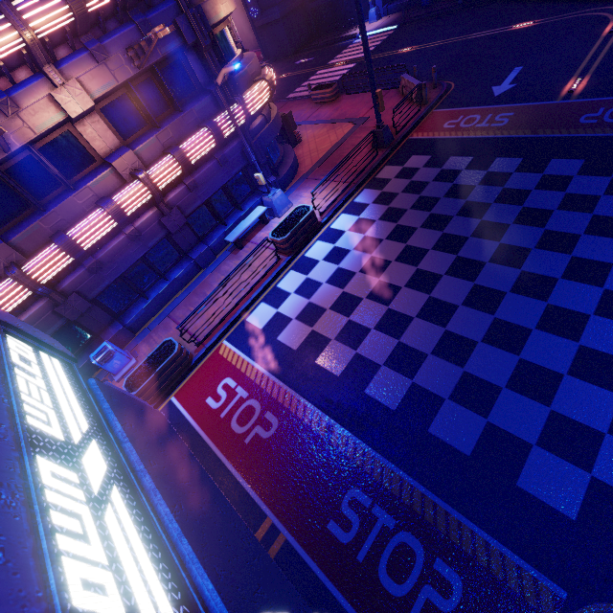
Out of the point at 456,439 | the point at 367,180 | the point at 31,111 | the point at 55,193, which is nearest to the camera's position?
the point at 456,439

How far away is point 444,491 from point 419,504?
60 cm

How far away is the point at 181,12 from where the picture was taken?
10812 millimetres

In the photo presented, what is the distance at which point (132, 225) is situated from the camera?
1194cm

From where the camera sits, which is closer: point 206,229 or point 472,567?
point 472,567

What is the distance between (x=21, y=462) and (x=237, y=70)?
1616 cm

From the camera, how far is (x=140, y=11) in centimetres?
1009

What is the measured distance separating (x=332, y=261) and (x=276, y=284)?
246 centimetres

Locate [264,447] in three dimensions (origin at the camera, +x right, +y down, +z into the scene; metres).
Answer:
(-1.14, 3.86, 8.38)

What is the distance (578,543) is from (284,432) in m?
6.20

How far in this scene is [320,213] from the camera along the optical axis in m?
13.8

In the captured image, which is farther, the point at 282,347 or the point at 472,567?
the point at 282,347

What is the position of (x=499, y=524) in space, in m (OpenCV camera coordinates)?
(3.66, 4.13, 5.81)

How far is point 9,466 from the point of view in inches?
39.8

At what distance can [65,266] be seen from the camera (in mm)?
10922

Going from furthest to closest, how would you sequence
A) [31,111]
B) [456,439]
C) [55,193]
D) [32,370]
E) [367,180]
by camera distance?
[367,180], [55,193], [31,111], [456,439], [32,370]

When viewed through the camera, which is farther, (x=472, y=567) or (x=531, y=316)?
(x=531, y=316)

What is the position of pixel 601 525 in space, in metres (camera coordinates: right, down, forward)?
(5.15, 3.81, 5.34)

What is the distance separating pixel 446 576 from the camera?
5641 mm

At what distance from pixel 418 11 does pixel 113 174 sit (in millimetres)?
33841

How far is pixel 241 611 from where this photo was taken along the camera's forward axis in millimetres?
1209

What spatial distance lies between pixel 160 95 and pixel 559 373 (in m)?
15.7

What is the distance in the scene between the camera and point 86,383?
7.30 feet
